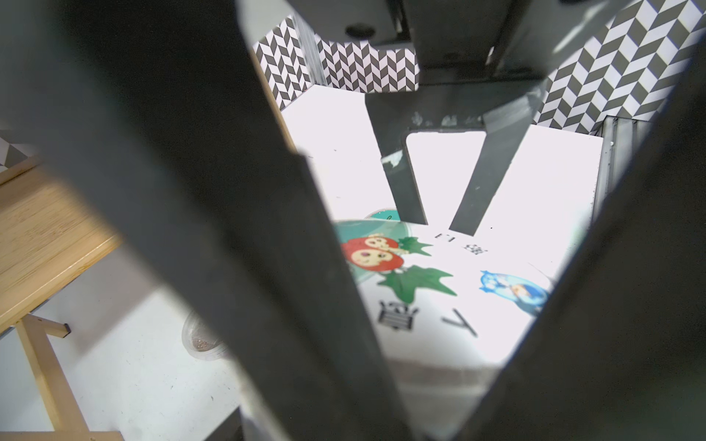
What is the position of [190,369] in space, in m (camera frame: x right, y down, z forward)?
(-0.222, 0.152, 0.299)

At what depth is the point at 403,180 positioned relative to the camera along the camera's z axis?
11.2cm

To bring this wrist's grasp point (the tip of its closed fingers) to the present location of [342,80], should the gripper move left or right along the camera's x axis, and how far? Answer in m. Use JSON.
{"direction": "left", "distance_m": 0.082}

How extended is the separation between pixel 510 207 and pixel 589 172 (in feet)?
0.488

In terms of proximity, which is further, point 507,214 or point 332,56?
point 332,56

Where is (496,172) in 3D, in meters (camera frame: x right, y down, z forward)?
(0.049, -0.024, 0.099)

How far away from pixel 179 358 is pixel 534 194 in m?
0.538

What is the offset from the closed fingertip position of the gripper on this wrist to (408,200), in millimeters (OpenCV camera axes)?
(17, -66, 19)

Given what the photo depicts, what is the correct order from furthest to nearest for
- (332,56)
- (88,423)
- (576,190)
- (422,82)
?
(332,56) > (576,190) > (88,423) > (422,82)

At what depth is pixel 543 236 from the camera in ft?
1.128

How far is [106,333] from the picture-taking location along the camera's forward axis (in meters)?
0.337

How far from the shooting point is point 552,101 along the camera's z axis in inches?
19.02

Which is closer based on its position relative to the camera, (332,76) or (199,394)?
(199,394)

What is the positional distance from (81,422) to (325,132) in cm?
52.2

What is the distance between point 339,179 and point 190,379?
339mm

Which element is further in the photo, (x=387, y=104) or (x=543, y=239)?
(x=543, y=239)

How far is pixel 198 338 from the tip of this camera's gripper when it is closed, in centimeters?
32.4

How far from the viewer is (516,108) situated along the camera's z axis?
0.292 ft

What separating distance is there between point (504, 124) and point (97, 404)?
18.84 inches

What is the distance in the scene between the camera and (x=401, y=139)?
0.106 m

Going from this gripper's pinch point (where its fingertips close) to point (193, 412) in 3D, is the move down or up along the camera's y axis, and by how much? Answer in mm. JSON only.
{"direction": "down", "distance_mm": 134}

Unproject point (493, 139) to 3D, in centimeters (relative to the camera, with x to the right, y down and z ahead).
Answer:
(4.6, -3.5, 9.5)

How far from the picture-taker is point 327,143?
1.691ft

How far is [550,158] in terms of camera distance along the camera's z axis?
420mm

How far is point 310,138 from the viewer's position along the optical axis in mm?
530

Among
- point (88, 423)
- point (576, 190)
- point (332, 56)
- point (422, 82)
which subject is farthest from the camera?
point (332, 56)

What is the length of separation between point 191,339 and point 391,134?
1.189ft
